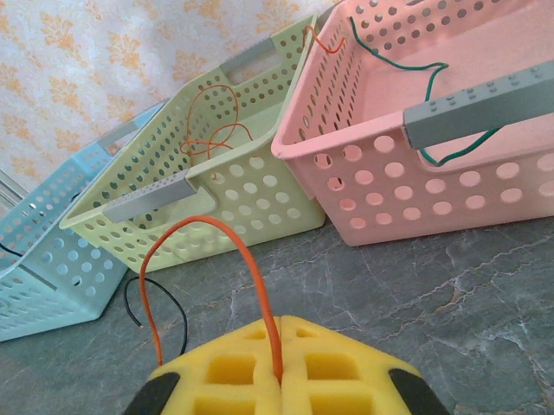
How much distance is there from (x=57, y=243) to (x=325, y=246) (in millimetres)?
218

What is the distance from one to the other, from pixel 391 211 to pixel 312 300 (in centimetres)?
6.8

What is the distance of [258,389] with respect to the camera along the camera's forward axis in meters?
0.059

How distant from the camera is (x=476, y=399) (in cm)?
12.5

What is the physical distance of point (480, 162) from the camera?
142mm

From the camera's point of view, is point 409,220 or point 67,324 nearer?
point 409,220

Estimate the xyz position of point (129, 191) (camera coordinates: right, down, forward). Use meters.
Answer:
(-0.152, -0.013, 0.338)

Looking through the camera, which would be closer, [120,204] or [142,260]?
[120,204]

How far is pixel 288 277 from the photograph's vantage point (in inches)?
8.63

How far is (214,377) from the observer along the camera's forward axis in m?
0.070

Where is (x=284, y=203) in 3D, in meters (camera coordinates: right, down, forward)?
(0.003, -0.001, 0.222)

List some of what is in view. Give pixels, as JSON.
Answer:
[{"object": "orange cable", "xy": [209, 219]}]

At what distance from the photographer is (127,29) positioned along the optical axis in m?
0.448

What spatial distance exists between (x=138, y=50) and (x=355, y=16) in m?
0.296

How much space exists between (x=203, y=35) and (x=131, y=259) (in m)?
0.306

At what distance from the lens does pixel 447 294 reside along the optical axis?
0.159 m

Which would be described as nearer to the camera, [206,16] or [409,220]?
[409,220]

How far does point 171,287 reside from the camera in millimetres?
276
